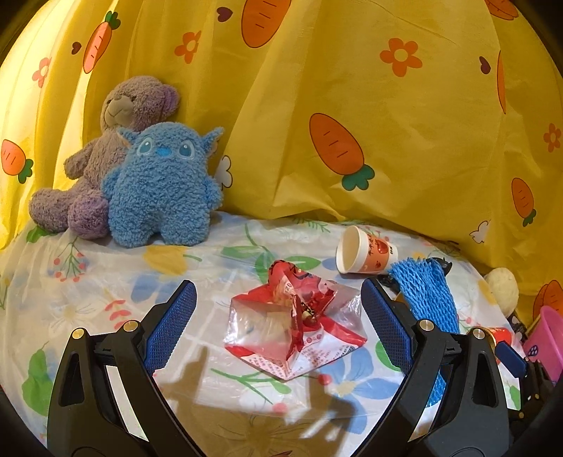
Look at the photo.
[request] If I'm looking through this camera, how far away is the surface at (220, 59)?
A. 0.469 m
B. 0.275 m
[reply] B
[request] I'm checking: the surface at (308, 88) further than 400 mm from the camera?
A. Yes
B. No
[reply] B
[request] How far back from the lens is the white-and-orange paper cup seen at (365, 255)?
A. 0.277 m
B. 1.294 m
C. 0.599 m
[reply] A
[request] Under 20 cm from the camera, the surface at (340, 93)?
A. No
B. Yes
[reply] A
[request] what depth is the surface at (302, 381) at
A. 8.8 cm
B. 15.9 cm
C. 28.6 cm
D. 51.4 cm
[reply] B
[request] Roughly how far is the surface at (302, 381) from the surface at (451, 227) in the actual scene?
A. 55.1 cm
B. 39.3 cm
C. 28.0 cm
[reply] B
